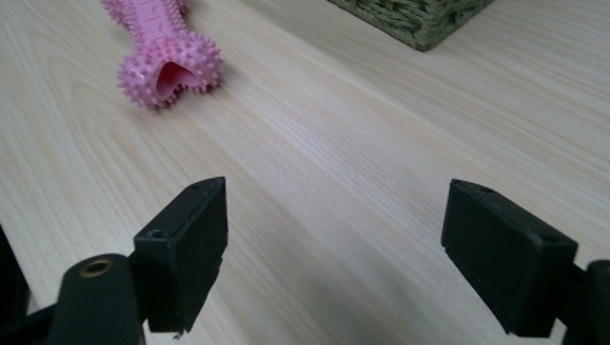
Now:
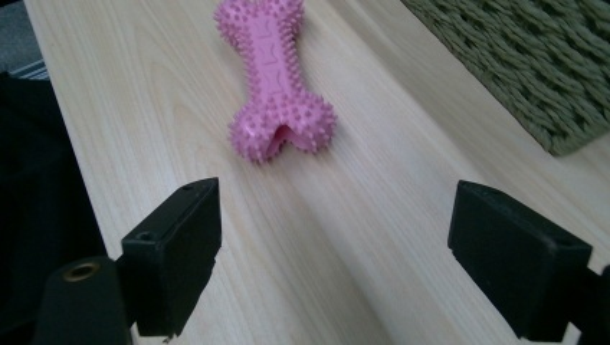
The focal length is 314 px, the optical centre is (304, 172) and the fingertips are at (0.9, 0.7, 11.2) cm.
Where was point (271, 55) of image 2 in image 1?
[153, 13]
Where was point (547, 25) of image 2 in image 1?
out of view
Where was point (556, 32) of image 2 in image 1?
out of view
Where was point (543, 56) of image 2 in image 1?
out of view
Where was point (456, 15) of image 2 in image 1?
out of view
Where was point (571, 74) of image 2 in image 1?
out of view
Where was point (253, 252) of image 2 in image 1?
[158, 183]
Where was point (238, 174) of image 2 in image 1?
[138, 125]
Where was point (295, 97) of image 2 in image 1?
[176, 37]
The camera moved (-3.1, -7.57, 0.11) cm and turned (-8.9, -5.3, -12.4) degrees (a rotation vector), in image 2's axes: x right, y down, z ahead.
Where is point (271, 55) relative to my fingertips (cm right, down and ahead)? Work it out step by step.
In image 1: (153, 13)
Lens distortion: small
Without the rotation = (153, 13) rotated by (8.9, 5.3, 12.4) degrees = (218, -75)
Shift in y = -75 - 55 = -130 px
Pixels from centre = -75 - 172 = -247 px
Depth = (focal length * move down - pixels from centre * move ahead) / shift = (314 * (-7.57) - (-247) * 0.11) / (-130) = (-2376.98 - (-27.17)) / (-130) = -2349.81 / (-130) = 18.1 cm
Right of the camera = (x - centre x) * depth / focal length = (271 - 304) * 18.1 / 314 = -1.9 cm
Down from the camera = (y - centre y) * depth / focal length = (55 - 172) * 18.1 / 314 = -6.7 cm
From the fingertips = (right, down, depth) - fingertips = (-1.9, -6.7, 18.1) - (0.9, 0.7, 11.2) = (-2.8, -7.4, 6.9) cm
Between the fingers? no
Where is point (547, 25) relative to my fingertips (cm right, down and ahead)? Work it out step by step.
In image 1: out of view, so can't triangulate
Estimated depth ≈ 14.5 cm
Right of the camera = (x - centre x) * depth / focal length = (547 - 304) * 14.5 / 314 = 11.2 cm
Down from the camera = (y - centre y) * depth / focal length = (25 - 172) * 14.5 / 314 = -6.8 cm
From the fingertips = (right, down, depth) - fingertips = (11.2, -6.8, 14.5) - (0.9, 0.7, 11.2) = (10.3, -7.5, 3.3) cm
Between the fingers? no
